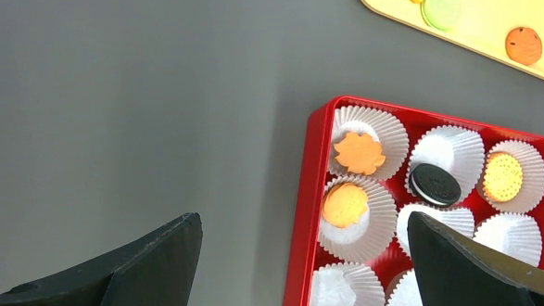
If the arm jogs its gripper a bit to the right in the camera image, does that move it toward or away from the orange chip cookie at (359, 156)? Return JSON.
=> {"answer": "toward"}
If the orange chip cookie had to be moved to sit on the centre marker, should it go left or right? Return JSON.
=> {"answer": "left"}
